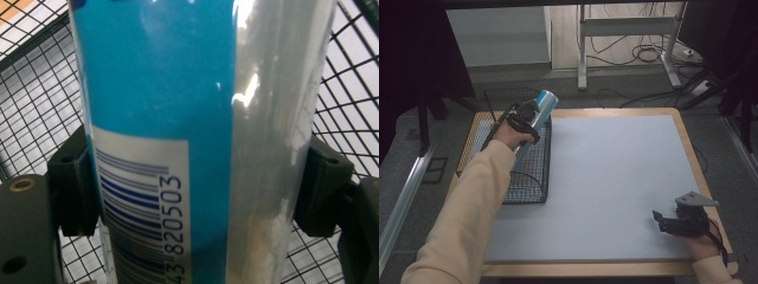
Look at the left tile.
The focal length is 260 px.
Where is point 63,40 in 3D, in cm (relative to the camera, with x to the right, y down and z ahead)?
(-9.4, -7.5, 18.4)

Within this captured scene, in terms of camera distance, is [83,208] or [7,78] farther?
[7,78]

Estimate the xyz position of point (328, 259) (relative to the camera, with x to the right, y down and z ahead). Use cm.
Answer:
(8.8, 7.5, 16.9)

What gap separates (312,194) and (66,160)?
0.076 meters

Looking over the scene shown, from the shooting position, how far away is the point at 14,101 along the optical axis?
0.628 ft

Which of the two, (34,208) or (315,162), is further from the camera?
(315,162)

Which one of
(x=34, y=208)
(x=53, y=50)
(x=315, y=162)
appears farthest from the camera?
(x=53, y=50)

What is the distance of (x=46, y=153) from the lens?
0.622 ft

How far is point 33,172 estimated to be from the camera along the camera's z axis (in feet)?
0.630

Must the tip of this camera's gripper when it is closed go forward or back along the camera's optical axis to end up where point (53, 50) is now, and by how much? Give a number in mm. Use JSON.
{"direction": "forward", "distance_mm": 74}

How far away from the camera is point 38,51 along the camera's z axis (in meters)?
0.187

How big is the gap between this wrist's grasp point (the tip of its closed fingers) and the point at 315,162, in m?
0.048

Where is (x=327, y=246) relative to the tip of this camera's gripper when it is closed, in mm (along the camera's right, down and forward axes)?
(86, 65, 57)

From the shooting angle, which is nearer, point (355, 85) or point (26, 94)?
point (355, 85)

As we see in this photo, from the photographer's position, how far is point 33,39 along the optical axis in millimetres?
184

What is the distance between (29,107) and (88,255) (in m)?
0.123

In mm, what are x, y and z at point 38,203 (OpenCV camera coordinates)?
(-38, 15, 62)

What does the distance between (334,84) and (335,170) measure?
11.1 cm

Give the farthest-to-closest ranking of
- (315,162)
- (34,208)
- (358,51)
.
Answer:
(358,51) > (315,162) > (34,208)

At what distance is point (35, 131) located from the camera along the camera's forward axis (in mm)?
190

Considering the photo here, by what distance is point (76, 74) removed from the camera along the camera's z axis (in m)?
0.185

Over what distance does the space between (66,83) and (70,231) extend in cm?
13.8

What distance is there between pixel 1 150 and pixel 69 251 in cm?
9.6

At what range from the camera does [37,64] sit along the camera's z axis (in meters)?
0.188

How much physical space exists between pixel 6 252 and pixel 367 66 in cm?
19.9

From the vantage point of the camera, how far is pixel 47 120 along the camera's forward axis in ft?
0.618

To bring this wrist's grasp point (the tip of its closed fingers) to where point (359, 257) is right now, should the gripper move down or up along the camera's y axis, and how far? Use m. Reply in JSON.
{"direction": "down", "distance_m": 0.029}
